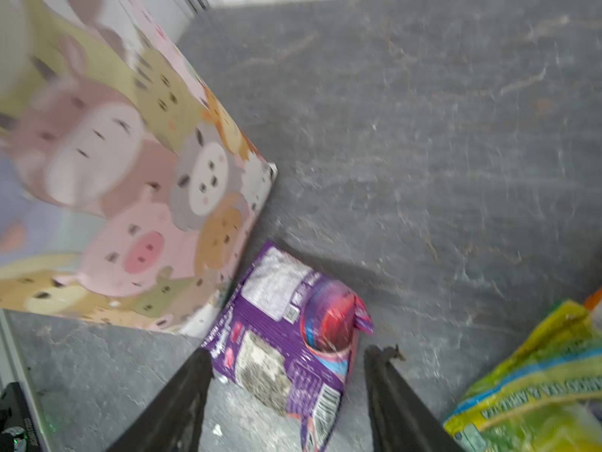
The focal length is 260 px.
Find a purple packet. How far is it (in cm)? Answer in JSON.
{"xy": [280, 341], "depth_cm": 20.9}
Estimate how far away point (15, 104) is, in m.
0.083
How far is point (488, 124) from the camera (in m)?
0.239
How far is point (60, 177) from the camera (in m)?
0.101
